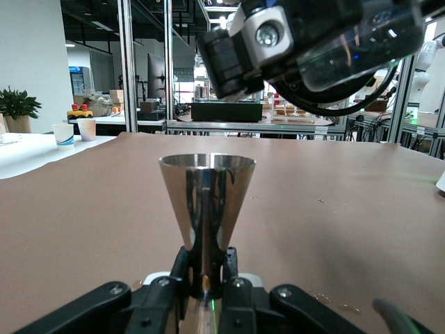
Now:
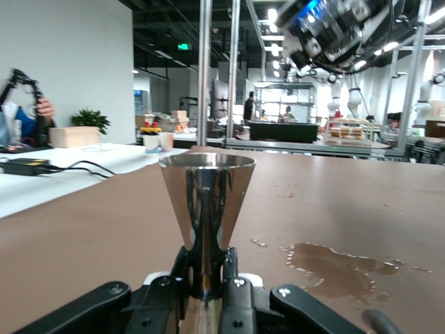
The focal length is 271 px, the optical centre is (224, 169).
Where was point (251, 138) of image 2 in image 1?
[193, 118]
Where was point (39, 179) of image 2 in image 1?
out of view
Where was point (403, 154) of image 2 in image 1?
[344, 130]
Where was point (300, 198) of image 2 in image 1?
hidden
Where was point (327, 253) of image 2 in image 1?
hidden
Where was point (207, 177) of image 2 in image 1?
moved
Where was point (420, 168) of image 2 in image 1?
[359, 147]
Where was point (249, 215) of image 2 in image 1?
[149, 233]
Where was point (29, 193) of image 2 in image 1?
out of view
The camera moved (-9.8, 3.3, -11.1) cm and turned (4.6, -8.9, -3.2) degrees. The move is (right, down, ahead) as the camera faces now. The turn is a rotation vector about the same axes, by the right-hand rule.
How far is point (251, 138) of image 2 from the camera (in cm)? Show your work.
Match in image 1: (193, 118)
Lens distortion: small
Without the rotation = (193, 118) rotated by (-4.6, 8.9, 3.2) degrees = (238, 140)
Disparity in x = 238 − 251 = -13 px
Pixels from centre = 238 − 224 = 14 px
Depth = (focal length × move right − pixels from centre × move ahead) / disparity = (271 × (-9.8) − 14 × (-11.1)) / (-13) = (-2655.8 − (-155.4)) / (-13) = -2500.4 / (-13) = 192.3 cm
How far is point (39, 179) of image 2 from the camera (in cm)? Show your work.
Match in image 1: out of view, so can't triangulate
Estimated depth ≈ 69.2 cm
